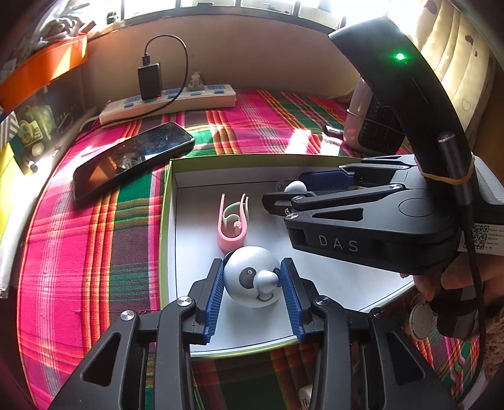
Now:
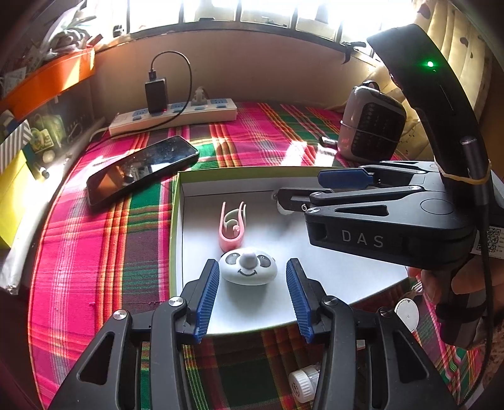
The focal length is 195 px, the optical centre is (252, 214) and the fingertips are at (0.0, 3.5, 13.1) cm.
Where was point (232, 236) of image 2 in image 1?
[233, 234]
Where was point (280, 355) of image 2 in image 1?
[289, 369]
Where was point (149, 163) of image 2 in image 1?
[140, 152]
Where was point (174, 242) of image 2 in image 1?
[166, 240]
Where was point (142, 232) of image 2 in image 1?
[130, 229]
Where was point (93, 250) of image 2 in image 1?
[78, 250]
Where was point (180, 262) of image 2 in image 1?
[173, 264]
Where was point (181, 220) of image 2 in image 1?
[173, 216]
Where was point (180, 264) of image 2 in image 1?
[173, 267]
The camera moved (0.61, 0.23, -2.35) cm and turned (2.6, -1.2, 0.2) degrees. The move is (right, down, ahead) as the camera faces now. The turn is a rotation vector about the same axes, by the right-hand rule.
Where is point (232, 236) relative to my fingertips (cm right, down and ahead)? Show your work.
Match in image 1: (233, 234)
Lens distortion: small
With the camera's turn undone = (233, 234) rotated by (-2.6, 1.2, -0.2) degrees = (237, 243)
Shift in y = 243 - 236 = 7 px, too small to triangulate
Depth ≈ 16.4 cm
Right of the camera = (x - centre x) · depth / focal length = (232 - 252) · 16.4 / 195 = -1.7 cm
Down from the camera = (y - centre y) · depth / focal length = (236 - 214) · 16.4 / 195 = 1.9 cm
From the fingertips = (right, down, depth) - fingertips = (-1.7, 1.9, 16.4) - (0.0, 3.5, 13.1) = (-1.7, -1.6, 3.3) cm
Between the fingers? no
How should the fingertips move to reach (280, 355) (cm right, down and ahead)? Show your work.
Match in image 1: (289, 369)
Lens distortion: too large to triangulate
Depth ≈ 11.6 cm
Right of the camera ≈ 2.1 cm
Down from the camera ≈ 10.5 cm
From the fingertips = (right, down, depth) - fingertips = (2.1, 10.5, 11.6) - (0.0, 3.5, 13.1) = (2.1, 7.0, -1.5) cm
Between the fingers? no
